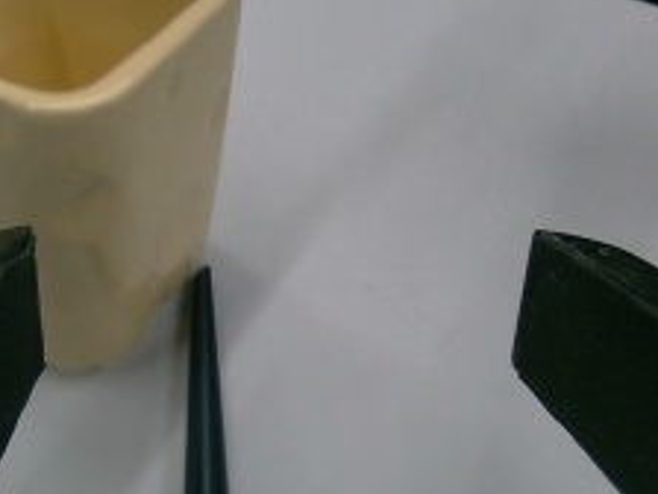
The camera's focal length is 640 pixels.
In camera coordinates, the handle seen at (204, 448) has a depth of 18.4 cm.
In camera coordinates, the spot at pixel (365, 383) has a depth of 22.3 cm.
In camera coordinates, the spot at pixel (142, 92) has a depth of 13.0 cm.
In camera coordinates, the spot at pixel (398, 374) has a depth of 22.8 cm.
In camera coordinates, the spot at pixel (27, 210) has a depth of 13.7 cm.
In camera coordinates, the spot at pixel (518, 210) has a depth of 29.5 cm.
